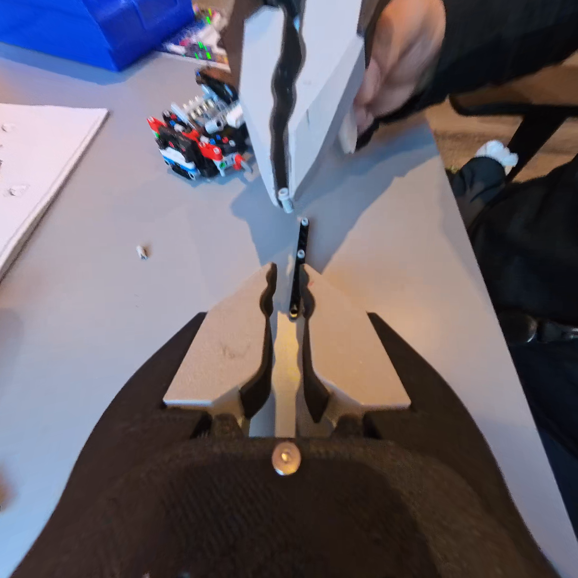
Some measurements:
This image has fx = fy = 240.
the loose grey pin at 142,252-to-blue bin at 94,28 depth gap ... 7cm
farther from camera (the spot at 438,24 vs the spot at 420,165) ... The spot at 420,165
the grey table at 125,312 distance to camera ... 18cm
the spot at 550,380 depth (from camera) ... 20cm
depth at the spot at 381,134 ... 27cm
